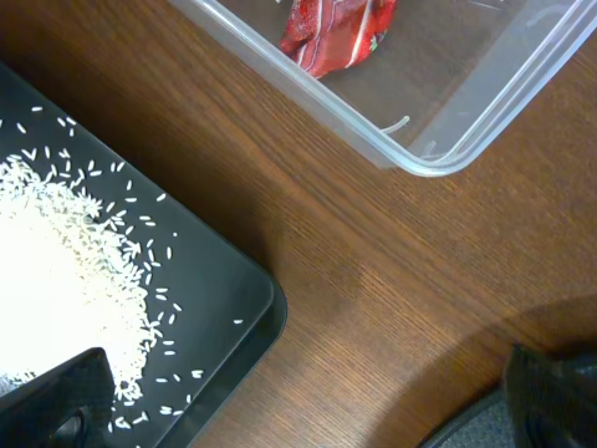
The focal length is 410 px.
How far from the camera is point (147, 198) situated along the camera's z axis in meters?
0.24

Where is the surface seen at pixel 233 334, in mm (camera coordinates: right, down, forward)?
(-39, 67, 246)

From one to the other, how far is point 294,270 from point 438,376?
0.370 ft

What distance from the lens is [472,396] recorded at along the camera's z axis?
0.821 feet

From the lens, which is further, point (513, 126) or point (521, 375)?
point (513, 126)

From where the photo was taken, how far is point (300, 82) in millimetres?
151

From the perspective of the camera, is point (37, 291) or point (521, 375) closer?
point (521, 375)

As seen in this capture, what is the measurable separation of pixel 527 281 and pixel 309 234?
140mm

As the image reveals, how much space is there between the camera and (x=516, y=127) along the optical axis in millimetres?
244

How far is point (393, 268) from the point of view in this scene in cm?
24.8

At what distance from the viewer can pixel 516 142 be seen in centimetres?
24.4

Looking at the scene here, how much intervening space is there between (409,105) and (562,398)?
7.95 inches

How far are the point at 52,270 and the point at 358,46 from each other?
223 mm

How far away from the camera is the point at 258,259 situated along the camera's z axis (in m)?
0.25

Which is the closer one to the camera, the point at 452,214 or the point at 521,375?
the point at 521,375

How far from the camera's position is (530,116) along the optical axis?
24.3cm

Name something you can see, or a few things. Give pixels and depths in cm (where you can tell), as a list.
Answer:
- clear box (473,137)
- shallow black tray (248,299): 24.5 cm
- red wrapper (335,25): 21.4 cm

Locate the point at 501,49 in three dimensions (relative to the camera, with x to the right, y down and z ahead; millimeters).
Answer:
(125, -107, 242)
